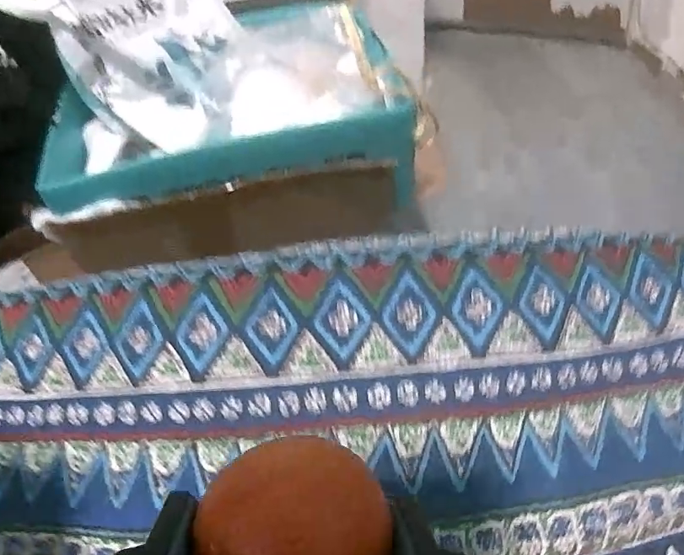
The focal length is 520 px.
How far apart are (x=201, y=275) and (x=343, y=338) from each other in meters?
0.085

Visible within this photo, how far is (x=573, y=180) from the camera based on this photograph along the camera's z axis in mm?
936

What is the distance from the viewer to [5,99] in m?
0.494

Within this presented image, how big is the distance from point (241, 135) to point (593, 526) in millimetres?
404

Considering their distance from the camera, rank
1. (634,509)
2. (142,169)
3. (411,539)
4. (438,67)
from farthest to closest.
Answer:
(438,67) → (142,169) → (634,509) → (411,539)

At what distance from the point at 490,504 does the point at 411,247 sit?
13.9 cm

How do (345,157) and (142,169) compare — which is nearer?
(142,169)

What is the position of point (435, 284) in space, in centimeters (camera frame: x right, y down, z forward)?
(4.8, 0.3, 26.8)

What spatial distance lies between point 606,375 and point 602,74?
1.355 m

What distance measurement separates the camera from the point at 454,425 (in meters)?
0.236

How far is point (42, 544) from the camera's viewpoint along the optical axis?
7.82 inches

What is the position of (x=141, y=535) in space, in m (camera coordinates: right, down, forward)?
(-0.093, 0.118, 0.207)

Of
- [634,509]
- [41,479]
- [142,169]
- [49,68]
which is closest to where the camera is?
[634,509]

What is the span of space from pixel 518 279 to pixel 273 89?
11.83 inches

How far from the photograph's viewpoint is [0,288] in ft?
2.035

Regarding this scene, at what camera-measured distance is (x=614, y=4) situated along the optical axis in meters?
1.337

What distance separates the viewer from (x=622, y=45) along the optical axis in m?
1.439

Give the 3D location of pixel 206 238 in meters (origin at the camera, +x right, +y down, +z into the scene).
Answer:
(-0.129, -0.040, 0.489)

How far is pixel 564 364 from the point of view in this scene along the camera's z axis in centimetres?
24.9

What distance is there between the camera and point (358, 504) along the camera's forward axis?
0.306 feet

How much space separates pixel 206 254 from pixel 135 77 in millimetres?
195

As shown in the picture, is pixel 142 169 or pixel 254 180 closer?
pixel 142 169
